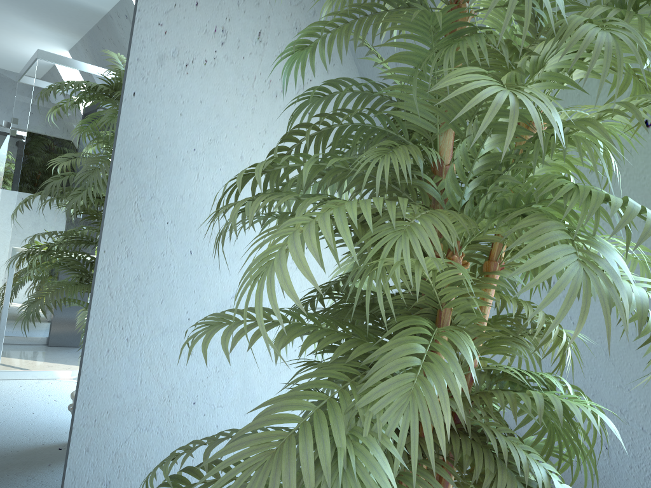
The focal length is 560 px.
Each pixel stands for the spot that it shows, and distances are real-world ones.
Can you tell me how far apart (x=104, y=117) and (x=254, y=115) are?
19.7 inches

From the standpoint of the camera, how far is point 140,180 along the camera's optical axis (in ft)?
5.79

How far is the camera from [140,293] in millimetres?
1796

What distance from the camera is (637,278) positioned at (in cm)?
85

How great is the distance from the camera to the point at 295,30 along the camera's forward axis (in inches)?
80.0

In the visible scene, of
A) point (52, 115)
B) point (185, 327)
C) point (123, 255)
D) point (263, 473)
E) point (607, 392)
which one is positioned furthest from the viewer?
point (607, 392)

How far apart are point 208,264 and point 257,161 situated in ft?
1.32

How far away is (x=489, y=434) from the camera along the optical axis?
926 mm

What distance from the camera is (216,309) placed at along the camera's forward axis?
1.95 m

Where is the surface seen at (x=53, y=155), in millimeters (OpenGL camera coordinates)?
(-787, 257, -1633)

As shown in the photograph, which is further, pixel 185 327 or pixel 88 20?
pixel 185 327

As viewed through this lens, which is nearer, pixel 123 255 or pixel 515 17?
pixel 515 17

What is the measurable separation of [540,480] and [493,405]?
1.08ft

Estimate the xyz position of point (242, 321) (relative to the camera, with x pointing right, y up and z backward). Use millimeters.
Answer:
(-133, -125, -904)

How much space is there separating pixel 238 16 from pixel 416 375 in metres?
1.53

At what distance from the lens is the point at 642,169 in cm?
153

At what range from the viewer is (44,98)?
5.27 feet

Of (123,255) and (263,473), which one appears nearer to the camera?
(263,473)

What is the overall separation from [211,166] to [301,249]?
4.23ft

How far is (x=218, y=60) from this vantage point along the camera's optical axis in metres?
1.87

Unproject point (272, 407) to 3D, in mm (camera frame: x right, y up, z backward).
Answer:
(-72, -222, -764)

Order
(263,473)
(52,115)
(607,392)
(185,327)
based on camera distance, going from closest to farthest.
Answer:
1. (263,473)
2. (52,115)
3. (185,327)
4. (607,392)

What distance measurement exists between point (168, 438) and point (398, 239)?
1.45 m
